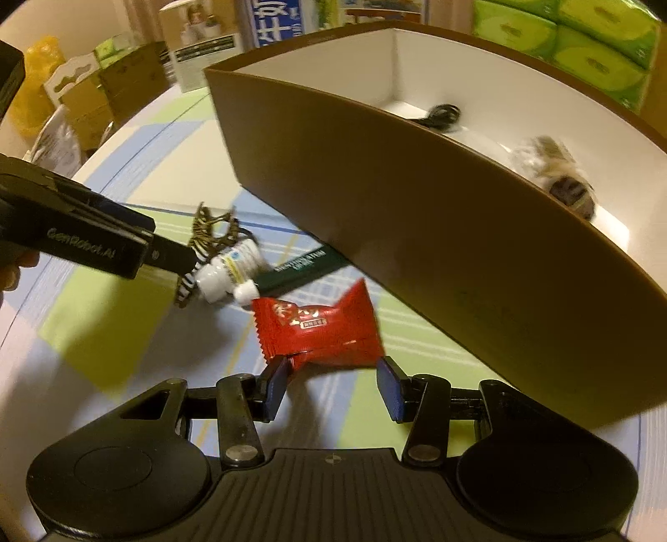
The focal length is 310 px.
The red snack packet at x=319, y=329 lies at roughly 17 cm from the camera.
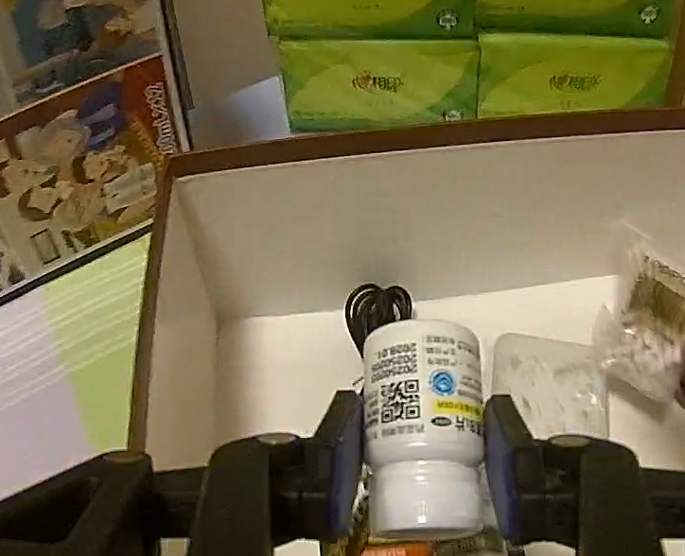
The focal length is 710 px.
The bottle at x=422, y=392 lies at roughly 13 cm from the camera.
